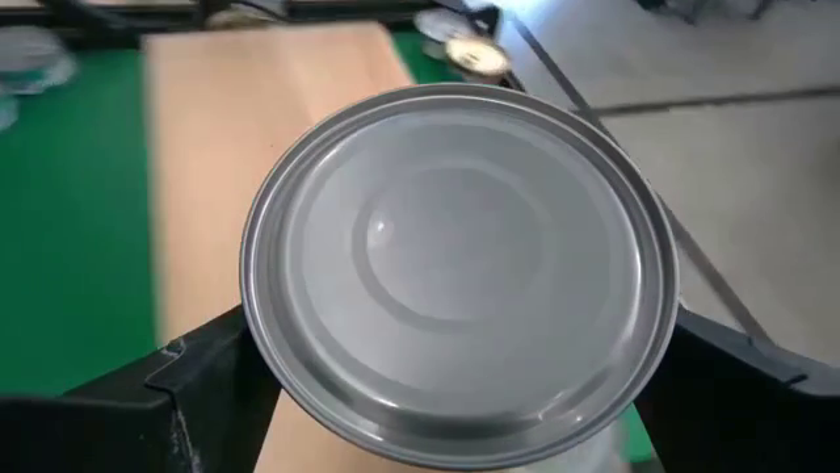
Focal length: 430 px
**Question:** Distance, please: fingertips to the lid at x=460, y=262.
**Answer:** 28 millimeters.

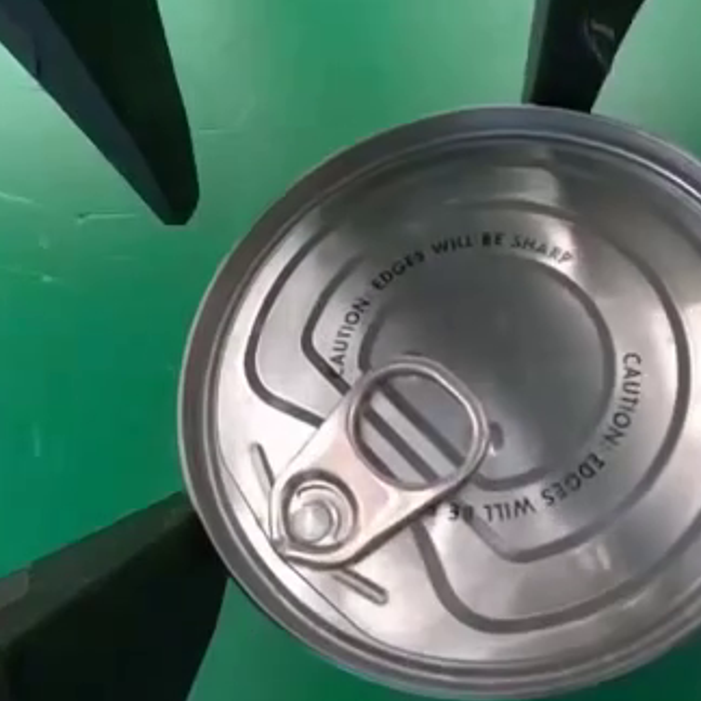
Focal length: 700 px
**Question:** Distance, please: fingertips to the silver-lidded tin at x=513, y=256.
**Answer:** 42 millimeters.

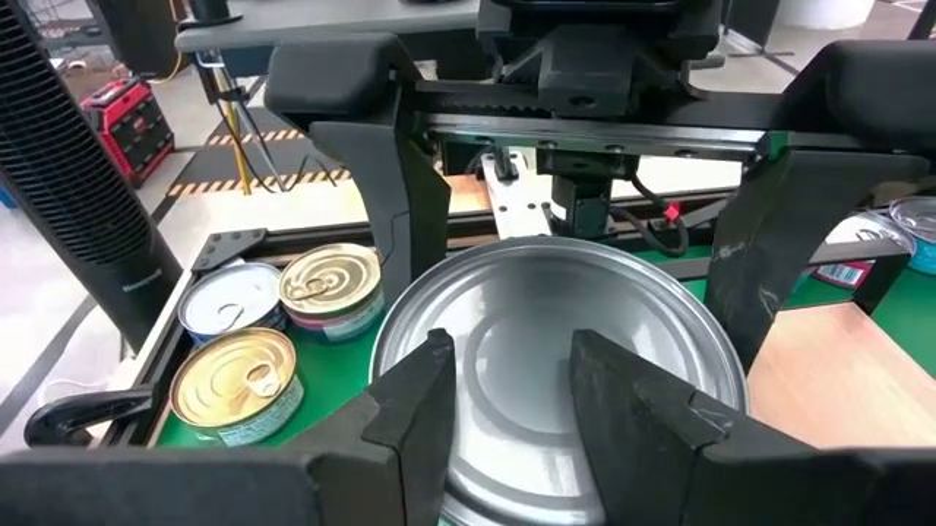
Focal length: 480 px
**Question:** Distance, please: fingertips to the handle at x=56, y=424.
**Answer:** 317 millimeters.

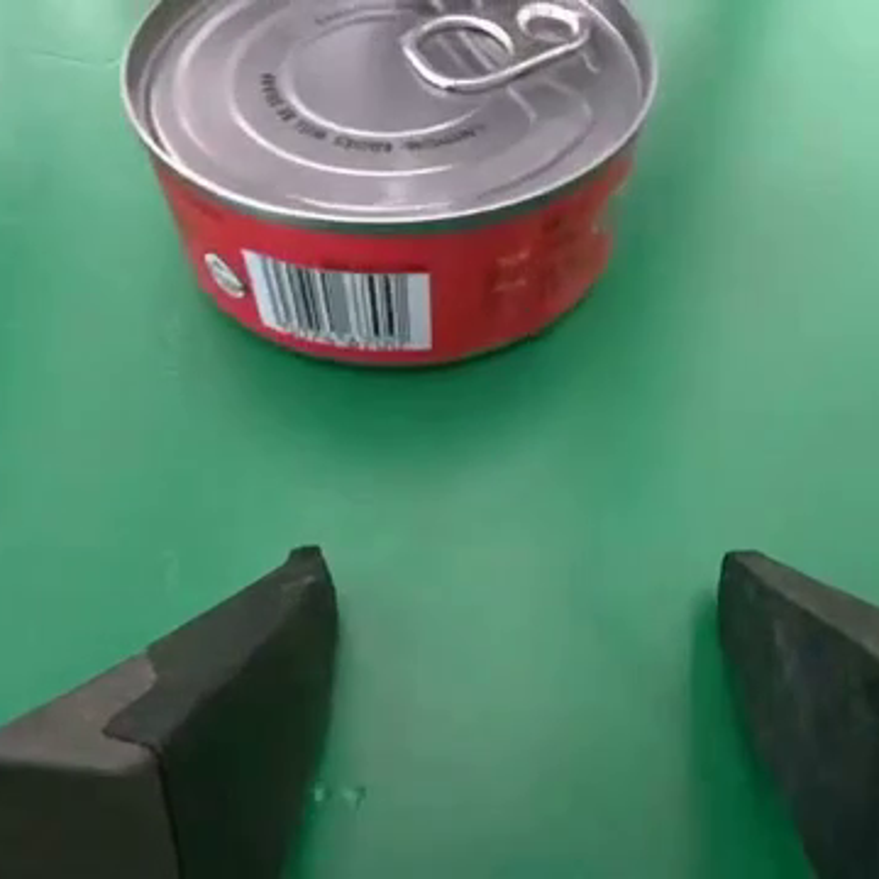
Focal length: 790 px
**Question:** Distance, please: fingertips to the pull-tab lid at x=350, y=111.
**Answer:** 74 millimeters.

